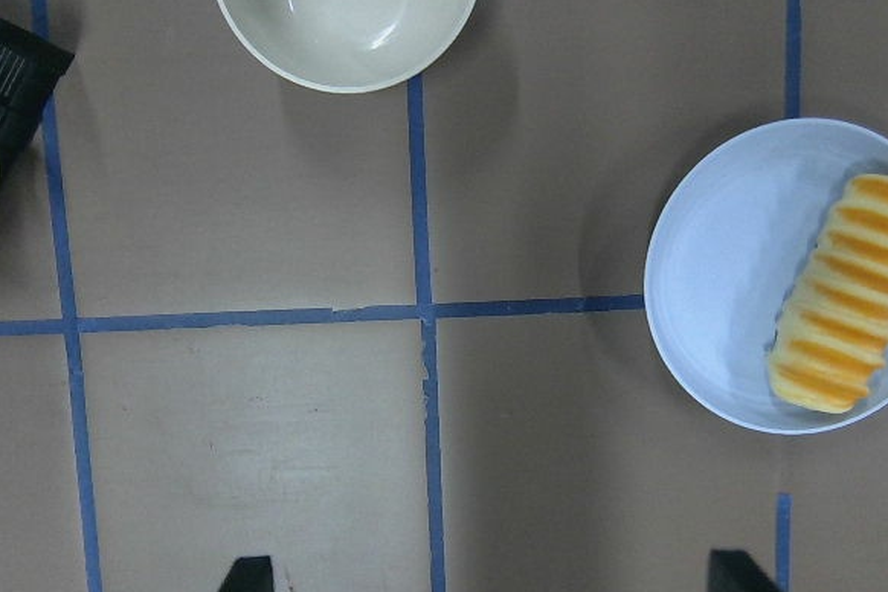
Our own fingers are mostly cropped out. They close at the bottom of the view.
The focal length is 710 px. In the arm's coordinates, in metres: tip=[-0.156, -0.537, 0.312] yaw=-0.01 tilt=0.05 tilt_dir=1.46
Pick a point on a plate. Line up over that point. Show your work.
Plate: at (710, 273)
Going straight down, the gripper lands at: (451, 368)
Error right in the picture ≈ 0.172 m
Error up in the picture ≈ 0.060 m
Picture right, in the arm's axes = (cos(yaw), sin(yaw)) = (cos(-0.01), sin(-0.01)) = (1.000, -0.010)
Picture up, in the arm's axes = (-sin(yaw), cos(yaw)) = (0.010, 1.000)
Move = error right × picture right + error up × picture up = 0.172 × (1.000, -0.010) + 0.060 × (0.010, 1.000) = (0.173, 0.058) m
Goal = tip + move = (-0.156, -0.537) + (0.173, 0.058) = (0.017, -0.479) m
Distance to move = √(0.173² + 0.058²) = 0.182 m
Lined up to begin with (within 0.02 m)? 0.182 ≥ 0.02, so no
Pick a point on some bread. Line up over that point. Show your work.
Bread: at (847, 316)
Going straight down, the gripper lands at: (451, 368)
Error right in the picture ≈ 0.242 m
Error up in the picture ≈ 0.032 m
Picture right, in the arm's axes = (cos(yaw), sin(yaw)) = (cos(-0.01), sin(-0.01)) = (1.000, -0.010)
Picture up, in the arm's axes = (-sin(yaw), cos(yaw)) = (0.010, 1.000)
Move = error right × picture right + error up × picture up = 0.242 × (1.000, -0.010) + 0.032 × (0.010, 1.000) = (0.242, 0.030) m
Goal = tip + move = (-0.156, -0.537) + (0.242, 0.030) = (0.086, -0.507) m
Distance to move = √(0.242² + 0.030²) = 0.244 m
Lined up to begin with (within 0.02 m)? 0.244 ≥ 0.02, so no
